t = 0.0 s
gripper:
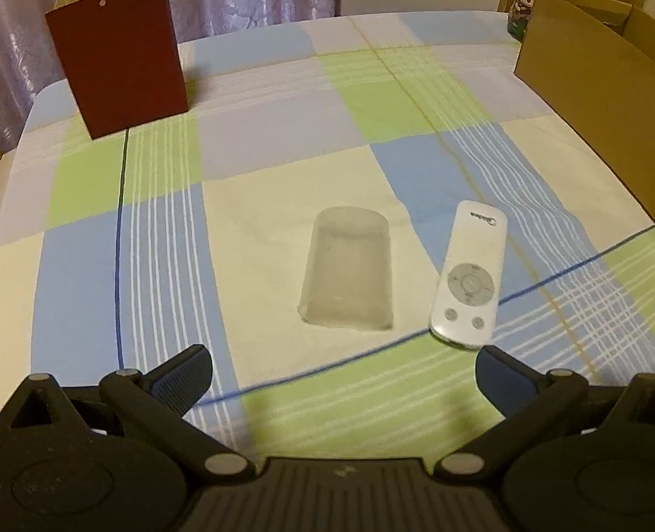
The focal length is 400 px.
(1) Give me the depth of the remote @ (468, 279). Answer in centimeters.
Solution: 24.7 cm
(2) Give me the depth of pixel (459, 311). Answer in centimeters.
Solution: 23.5 cm
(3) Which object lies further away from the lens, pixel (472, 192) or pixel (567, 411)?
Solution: Pixel (472, 192)
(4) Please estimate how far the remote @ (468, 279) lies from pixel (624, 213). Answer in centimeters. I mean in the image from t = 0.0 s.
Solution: 20.4 cm
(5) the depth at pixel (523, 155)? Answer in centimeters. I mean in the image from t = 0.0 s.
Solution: 33.8 cm
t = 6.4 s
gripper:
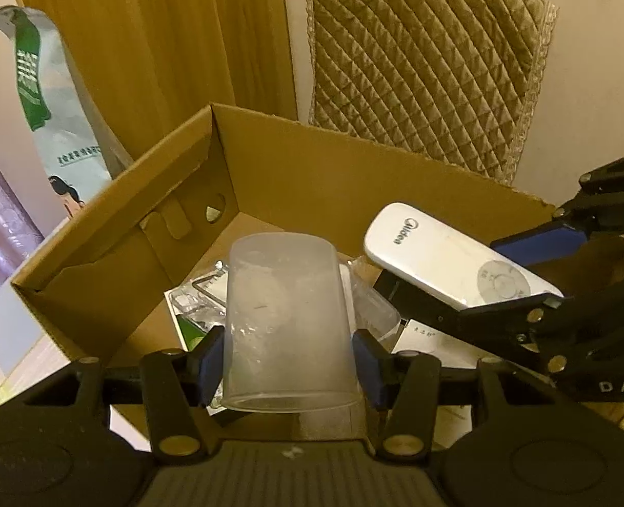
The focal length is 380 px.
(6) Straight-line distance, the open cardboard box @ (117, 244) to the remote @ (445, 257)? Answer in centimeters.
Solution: 21.9 cm
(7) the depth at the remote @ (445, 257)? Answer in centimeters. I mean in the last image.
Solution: 18.3 cm
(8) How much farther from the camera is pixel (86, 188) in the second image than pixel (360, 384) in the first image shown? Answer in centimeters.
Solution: 3.7 cm
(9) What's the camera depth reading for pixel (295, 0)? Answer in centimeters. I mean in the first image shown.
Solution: 117.9 cm
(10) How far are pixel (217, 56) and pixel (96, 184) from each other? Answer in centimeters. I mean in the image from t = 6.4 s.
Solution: 41.1 cm
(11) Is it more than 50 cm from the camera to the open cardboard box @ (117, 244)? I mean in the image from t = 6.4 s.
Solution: No
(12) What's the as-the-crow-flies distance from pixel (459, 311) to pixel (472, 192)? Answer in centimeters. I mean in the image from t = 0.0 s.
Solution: 12.1 cm
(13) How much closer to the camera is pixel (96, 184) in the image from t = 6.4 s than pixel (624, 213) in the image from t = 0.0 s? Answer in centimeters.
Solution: 4.9 cm
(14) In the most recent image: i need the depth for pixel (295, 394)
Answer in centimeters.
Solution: 12.3 cm
